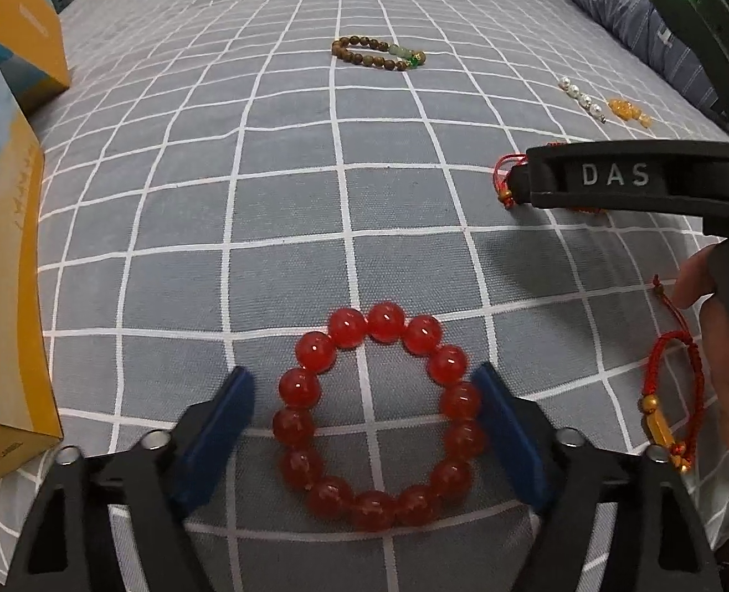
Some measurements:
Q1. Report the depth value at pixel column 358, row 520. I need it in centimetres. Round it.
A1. 9 cm.

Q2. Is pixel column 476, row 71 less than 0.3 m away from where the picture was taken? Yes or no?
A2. Yes.

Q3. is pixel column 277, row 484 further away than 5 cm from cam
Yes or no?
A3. Yes.

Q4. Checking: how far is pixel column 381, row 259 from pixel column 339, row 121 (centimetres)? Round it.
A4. 9 cm.

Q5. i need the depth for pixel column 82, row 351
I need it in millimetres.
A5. 106 mm.

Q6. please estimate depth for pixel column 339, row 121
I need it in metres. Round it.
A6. 0.16 m.

